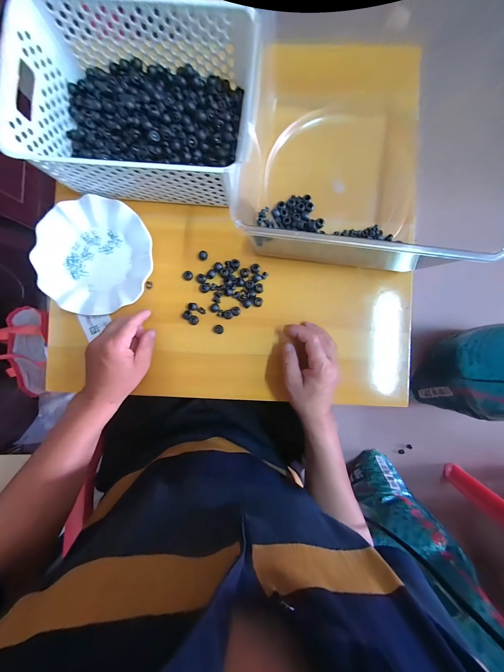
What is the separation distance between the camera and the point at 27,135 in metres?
0.319

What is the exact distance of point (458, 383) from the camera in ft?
2.345

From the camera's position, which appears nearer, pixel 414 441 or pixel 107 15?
pixel 107 15

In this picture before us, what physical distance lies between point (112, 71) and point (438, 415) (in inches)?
52.23

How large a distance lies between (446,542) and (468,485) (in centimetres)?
32.2

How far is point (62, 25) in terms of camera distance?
31.8cm

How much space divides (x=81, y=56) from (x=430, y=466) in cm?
175.6

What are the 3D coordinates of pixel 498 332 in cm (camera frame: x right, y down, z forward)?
(59.8, -1.0, 59.1)

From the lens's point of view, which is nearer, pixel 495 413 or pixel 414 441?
pixel 495 413

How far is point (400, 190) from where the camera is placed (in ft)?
1.286

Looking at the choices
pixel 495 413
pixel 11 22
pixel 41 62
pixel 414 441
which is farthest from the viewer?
pixel 414 441

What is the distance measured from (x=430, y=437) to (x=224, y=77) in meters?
1.388

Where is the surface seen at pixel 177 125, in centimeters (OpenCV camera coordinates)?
(-10.8, -30.3, 34.5)

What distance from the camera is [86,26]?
0.318 metres

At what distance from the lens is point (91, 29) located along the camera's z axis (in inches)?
12.66

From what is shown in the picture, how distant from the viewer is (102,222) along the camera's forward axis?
1.296ft

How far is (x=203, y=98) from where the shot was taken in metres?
0.354

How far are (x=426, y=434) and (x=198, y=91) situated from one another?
1.383 metres

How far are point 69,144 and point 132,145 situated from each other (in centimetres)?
11.4

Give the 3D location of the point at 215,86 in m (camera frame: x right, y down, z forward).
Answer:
(-0.054, -0.367, 0.352)

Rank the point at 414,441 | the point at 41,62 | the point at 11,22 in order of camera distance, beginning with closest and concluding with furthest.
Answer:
the point at 11,22 < the point at 41,62 < the point at 414,441

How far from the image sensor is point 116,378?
1.096ft

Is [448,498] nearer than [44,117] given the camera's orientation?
No
